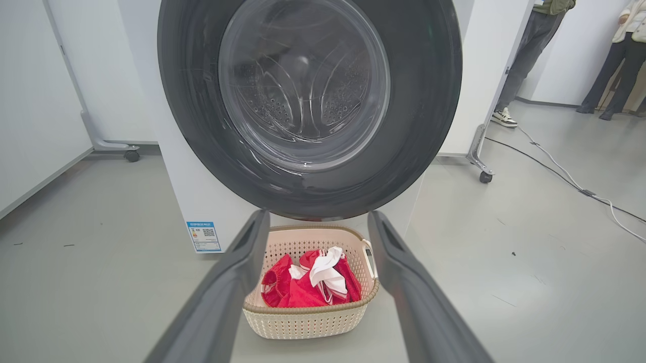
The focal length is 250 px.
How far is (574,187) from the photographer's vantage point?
114.9 centimetres

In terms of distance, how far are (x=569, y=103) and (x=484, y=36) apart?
9.439ft

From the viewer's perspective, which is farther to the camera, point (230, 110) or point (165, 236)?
point (165, 236)

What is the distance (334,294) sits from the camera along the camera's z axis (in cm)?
50.7

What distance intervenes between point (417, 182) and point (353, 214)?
0.208 meters

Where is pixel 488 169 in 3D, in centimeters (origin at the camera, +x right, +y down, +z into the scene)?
(76.9, -4.6, 114.4)

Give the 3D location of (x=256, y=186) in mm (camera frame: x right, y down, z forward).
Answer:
(-134, 17, 505)

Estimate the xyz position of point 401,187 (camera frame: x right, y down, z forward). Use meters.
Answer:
(0.132, 0.014, 0.419)

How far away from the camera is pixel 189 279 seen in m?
0.626

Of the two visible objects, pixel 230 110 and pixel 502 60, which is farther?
pixel 502 60

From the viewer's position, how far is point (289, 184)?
1.618 feet

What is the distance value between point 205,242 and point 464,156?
4.042 ft

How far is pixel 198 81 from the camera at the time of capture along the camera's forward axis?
0.432 m

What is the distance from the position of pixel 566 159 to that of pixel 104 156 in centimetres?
255.6

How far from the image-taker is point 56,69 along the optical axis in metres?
0.918

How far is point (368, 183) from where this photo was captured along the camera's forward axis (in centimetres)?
43.5

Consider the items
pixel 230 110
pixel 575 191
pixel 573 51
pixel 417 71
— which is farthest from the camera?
pixel 573 51

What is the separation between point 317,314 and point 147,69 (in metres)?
0.522

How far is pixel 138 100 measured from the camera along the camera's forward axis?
1070 mm

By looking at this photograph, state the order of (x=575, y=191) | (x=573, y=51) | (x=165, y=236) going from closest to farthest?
(x=165, y=236) < (x=575, y=191) < (x=573, y=51)

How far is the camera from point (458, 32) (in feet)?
0.959

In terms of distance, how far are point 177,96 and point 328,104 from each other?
10.64 inches
